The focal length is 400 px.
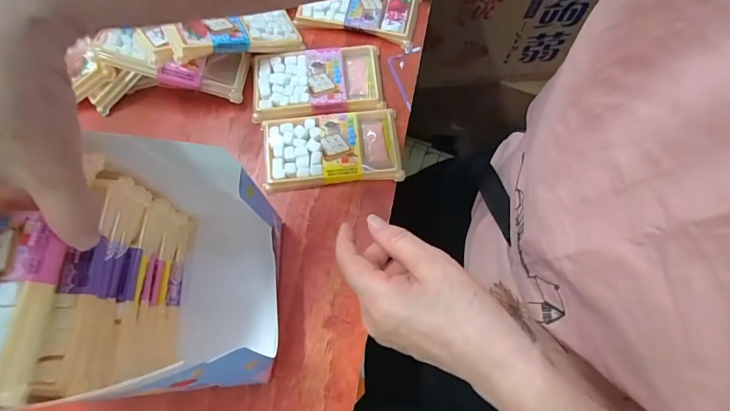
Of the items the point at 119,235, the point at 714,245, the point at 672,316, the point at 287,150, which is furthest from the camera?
the point at 287,150

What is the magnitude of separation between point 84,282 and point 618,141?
329 mm

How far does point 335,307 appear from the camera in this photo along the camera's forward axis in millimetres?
363

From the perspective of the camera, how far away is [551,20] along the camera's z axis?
0.733 metres

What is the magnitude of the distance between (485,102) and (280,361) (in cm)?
81.6

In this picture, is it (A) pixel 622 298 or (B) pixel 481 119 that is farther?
(B) pixel 481 119

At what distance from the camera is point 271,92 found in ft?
1.371

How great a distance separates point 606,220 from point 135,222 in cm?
32.2

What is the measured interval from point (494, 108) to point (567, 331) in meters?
0.750

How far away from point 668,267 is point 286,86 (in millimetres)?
358

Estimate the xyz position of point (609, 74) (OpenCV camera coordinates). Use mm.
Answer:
(133, -71, 218)

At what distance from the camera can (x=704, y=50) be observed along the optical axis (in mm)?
187

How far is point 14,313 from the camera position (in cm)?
20.8

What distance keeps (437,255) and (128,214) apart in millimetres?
220

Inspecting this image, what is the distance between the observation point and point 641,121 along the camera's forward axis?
220 mm

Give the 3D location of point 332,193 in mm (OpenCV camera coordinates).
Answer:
(-32, -12, 399)

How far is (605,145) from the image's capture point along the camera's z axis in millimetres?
240

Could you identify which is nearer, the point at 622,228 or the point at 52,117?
the point at 52,117

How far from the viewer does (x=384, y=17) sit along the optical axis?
44.4cm

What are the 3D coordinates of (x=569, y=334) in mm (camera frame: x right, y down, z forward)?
(159, 100, 312)

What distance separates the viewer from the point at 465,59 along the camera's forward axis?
2.671ft

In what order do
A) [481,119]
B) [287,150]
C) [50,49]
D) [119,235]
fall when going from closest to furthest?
[50,49], [119,235], [287,150], [481,119]

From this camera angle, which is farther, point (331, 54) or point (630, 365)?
point (331, 54)
